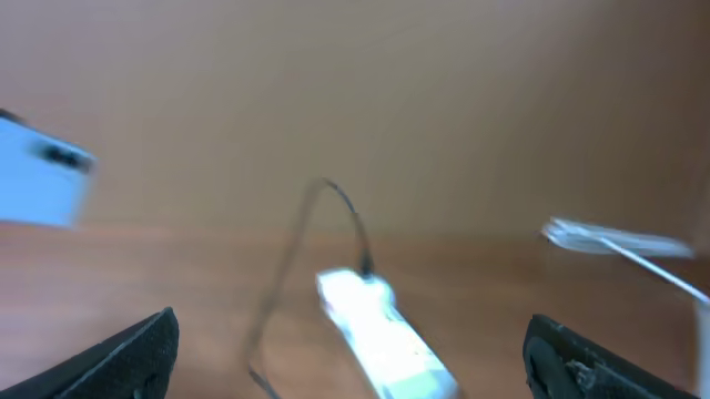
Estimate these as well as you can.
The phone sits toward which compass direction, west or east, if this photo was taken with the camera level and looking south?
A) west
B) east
B) east
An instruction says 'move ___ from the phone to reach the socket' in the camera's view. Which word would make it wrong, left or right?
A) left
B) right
A) left
